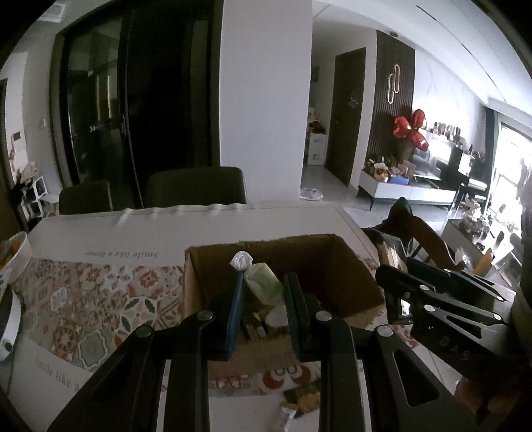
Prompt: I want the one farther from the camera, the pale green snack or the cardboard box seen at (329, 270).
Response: The cardboard box.

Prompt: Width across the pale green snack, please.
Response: 1.6 cm.

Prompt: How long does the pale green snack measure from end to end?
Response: 2.9 cm.

